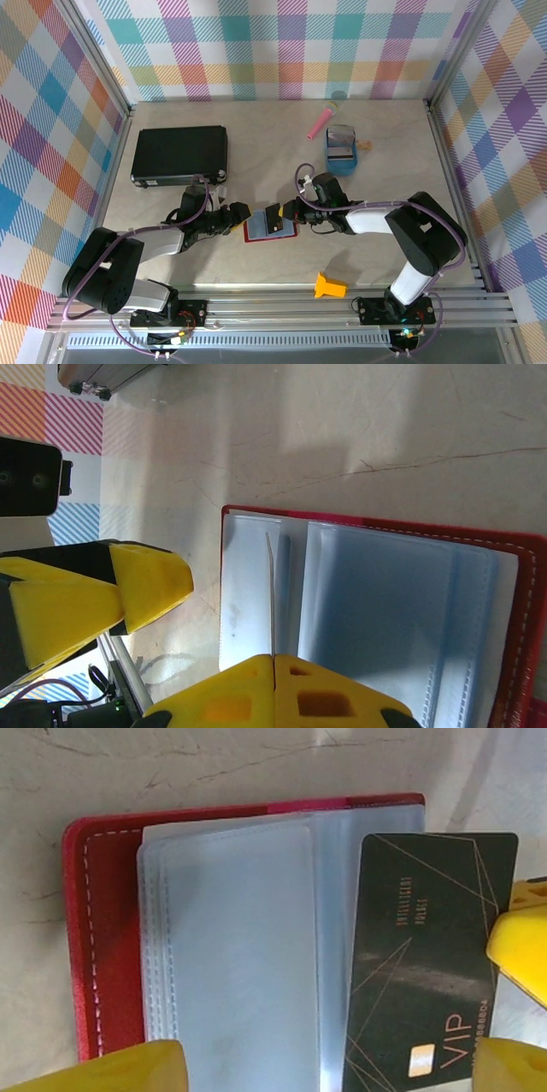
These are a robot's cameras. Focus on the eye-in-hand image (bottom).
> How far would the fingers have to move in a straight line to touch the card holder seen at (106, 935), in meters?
0.049 m
